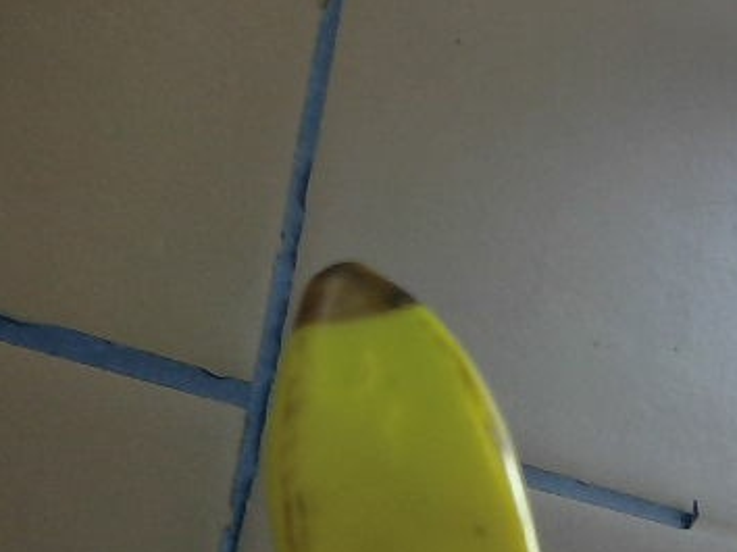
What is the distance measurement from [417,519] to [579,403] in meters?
0.40

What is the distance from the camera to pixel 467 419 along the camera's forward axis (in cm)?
11.6

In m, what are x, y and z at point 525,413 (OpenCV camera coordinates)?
(0.076, 0.066, 0.468)

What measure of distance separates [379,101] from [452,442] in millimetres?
317

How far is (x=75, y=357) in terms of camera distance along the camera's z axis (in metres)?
0.32

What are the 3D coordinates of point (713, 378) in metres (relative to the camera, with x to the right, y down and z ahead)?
(0.207, 0.061, 0.584)

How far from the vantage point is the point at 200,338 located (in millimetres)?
352

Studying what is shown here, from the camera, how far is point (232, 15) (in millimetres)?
370

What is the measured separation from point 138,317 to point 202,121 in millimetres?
77

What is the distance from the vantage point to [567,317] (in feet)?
1.62

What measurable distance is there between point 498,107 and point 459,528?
14.75 inches

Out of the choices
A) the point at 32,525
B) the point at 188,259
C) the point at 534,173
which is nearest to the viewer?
the point at 32,525

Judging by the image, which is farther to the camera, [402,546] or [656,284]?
[656,284]

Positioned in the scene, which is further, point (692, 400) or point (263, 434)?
point (692, 400)

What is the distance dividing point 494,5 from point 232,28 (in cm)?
15.7

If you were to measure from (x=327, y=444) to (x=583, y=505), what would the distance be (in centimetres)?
40.6

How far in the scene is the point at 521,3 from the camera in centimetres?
48.6

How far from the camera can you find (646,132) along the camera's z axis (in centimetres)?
55.3

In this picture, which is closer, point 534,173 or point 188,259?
point 188,259

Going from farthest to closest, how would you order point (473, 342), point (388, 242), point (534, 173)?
point (534, 173) > point (473, 342) > point (388, 242)

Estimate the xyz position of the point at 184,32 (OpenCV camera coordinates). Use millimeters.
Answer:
(-68, -90, 355)

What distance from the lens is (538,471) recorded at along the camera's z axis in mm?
472

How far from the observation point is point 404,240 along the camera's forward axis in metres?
0.42
